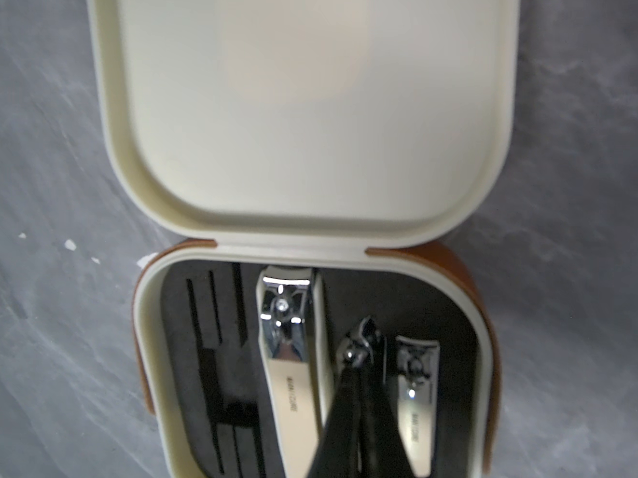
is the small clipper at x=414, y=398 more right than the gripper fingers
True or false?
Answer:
True
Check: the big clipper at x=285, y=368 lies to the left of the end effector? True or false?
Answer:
True
